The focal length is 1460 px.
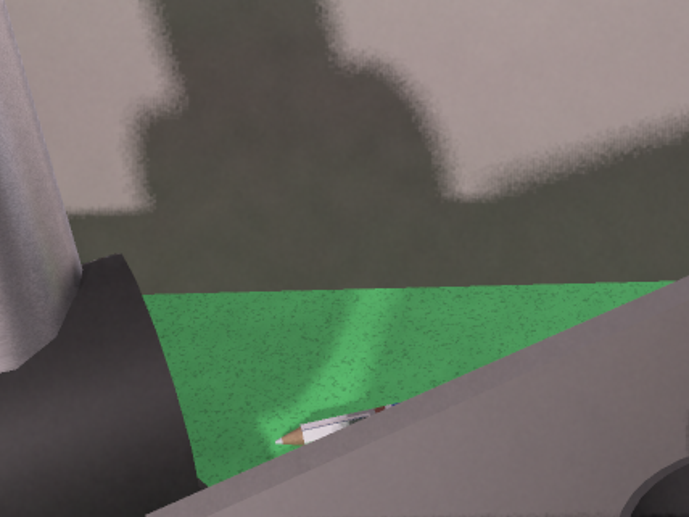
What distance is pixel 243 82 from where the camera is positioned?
3.456 feet

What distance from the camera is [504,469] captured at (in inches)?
18.01

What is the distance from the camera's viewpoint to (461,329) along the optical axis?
69.7 centimetres

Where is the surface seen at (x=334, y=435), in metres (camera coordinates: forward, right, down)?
(0.433, -0.003, 0.052)

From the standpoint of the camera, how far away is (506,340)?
2.241 feet

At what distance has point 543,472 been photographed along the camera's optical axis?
46.6cm

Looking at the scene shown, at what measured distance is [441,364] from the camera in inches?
26.52

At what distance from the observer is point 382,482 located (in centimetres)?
43.5

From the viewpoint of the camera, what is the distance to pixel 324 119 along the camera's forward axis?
1056mm

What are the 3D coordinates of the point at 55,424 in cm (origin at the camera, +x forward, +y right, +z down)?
(47.3, -9.3, 5.3)

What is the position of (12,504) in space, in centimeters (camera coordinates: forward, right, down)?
(47.4, -10.7, 7.9)

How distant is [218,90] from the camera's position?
1.06 m
